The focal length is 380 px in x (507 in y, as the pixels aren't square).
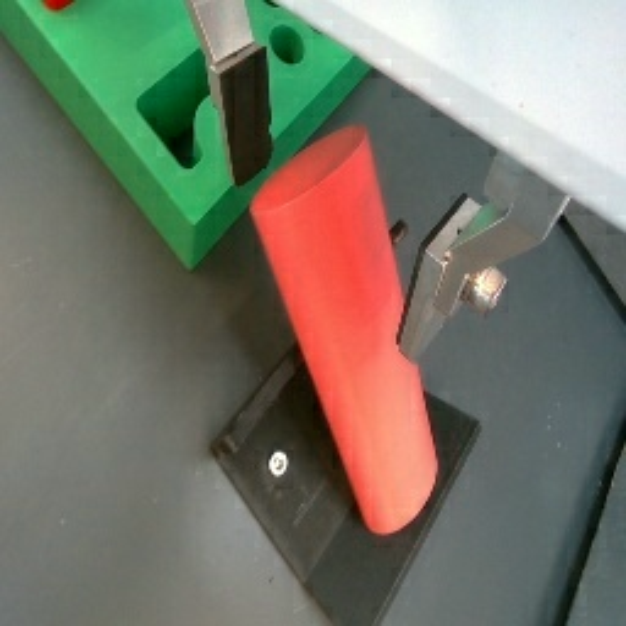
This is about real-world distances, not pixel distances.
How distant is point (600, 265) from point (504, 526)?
20.8 centimetres

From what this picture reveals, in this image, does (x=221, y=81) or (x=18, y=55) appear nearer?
(x=221, y=81)

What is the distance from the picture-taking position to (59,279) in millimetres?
207

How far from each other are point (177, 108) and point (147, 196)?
4.8 cm

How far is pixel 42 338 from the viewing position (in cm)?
19.9

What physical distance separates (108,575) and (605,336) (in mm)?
403

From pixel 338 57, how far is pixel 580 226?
0.26 m

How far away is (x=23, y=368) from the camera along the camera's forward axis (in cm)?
19.3

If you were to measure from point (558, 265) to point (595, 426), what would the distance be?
0.11 metres

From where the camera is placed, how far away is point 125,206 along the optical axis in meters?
0.23

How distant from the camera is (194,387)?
21.8cm

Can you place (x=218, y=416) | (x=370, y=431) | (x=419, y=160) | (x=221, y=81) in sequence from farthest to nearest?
(x=419, y=160) → (x=218, y=416) → (x=370, y=431) → (x=221, y=81)

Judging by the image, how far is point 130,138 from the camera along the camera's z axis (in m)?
0.18

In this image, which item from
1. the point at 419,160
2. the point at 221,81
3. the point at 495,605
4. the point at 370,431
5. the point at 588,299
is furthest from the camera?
the point at 588,299

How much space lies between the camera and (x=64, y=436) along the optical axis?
0.632ft

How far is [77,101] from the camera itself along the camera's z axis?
202mm

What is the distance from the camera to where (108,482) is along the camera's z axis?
19.4cm

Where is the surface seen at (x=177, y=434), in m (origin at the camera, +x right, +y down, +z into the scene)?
(-0.071, 0.050, 0.210)

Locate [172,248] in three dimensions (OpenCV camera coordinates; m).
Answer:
(-0.080, -0.029, 0.227)

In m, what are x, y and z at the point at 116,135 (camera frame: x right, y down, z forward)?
(-0.095, -0.067, 0.190)

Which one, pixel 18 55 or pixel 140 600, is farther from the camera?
pixel 18 55

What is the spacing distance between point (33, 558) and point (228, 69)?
188mm
